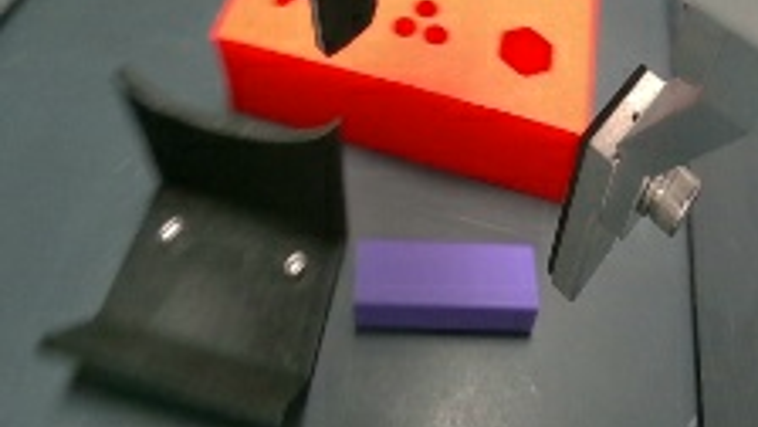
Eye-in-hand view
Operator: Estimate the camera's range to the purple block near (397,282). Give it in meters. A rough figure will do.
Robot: about 0.29 meters
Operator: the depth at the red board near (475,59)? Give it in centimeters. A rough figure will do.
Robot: about 32 centimeters
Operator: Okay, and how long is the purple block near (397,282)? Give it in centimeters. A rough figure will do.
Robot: about 10 centimeters
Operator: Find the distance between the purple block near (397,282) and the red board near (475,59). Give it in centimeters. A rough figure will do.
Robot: about 12 centimeters
